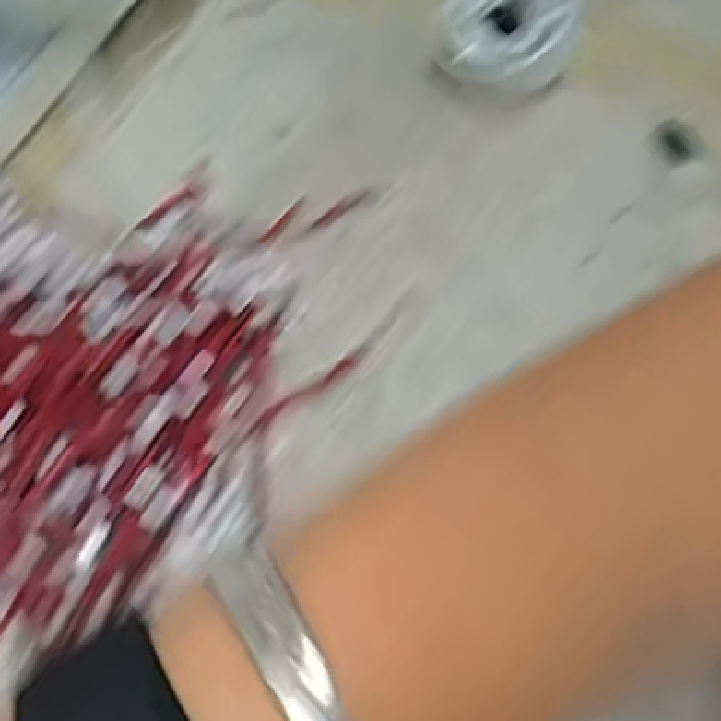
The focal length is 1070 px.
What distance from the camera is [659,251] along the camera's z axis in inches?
15.86

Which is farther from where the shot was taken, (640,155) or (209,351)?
(640,155)

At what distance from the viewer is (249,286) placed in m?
0.368

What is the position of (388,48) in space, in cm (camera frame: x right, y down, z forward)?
(1.1, -12.7, 43.5)

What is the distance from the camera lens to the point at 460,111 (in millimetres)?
424

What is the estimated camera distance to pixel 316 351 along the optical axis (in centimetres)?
36.8

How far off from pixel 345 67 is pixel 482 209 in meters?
0.085

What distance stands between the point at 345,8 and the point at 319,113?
0.227ft

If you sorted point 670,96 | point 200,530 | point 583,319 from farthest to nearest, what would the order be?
point 670,96 → point 583,319 → point 200,530

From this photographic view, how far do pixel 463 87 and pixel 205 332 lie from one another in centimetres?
15.3

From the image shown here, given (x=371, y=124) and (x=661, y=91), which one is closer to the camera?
(x=371, y=124)

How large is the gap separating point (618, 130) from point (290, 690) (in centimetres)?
32.0

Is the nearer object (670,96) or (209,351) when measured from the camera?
(209,351)

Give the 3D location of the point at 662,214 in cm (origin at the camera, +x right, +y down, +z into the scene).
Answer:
(11.6, -5.6, 40.7)

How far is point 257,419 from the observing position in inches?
13.59

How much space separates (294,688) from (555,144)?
0.964 feet

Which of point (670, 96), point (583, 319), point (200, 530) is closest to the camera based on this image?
point (200, 530)

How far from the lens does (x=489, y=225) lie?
39.8 cm

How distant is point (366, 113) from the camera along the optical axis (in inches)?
16.74

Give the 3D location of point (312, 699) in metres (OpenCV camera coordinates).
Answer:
(-0.007, 0.052, 0.165)

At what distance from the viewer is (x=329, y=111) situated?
0.423m

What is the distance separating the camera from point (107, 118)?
419 millimetres

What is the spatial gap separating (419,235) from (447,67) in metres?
0.079
